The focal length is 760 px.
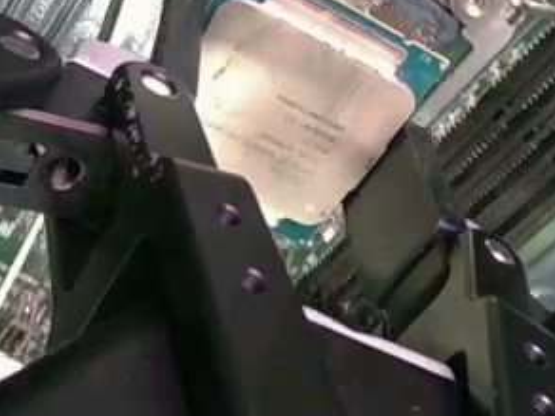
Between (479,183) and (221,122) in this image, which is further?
(479,183)

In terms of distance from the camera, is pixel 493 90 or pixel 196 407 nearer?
pixel 196 407

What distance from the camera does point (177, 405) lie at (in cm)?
7.3

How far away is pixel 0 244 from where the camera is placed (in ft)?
0.67

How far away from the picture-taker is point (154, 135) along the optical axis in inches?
3.98

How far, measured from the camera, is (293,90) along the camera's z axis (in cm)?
14.4

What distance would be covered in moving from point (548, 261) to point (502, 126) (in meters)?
0.04

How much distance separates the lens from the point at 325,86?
0.14 meters

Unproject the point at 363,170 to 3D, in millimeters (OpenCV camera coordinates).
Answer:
(18, -8, 156)

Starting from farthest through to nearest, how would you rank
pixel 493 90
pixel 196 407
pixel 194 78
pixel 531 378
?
1. pixel 493 90
2. pixel 194 78
3. pixel 531 378
4. pixel 196 407

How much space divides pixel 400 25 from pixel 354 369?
94 millimetres

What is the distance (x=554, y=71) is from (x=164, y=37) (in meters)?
0.09

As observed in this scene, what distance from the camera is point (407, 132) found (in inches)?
5.96

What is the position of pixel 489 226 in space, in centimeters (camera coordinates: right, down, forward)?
(5.5, 0.5, 20.1)

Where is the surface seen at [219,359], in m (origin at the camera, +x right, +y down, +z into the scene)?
(-0.005, 0.014, 0.071)

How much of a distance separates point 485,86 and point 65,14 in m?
0.10

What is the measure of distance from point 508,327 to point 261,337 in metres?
0.04

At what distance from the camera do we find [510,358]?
9.7cm

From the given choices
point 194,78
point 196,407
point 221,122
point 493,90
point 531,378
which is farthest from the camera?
point 493,90

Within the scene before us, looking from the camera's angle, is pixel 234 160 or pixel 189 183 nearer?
pixel 189 183

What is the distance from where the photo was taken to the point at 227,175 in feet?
0.32

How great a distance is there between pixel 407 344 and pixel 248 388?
5.9cm

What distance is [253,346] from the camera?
0.240 feet
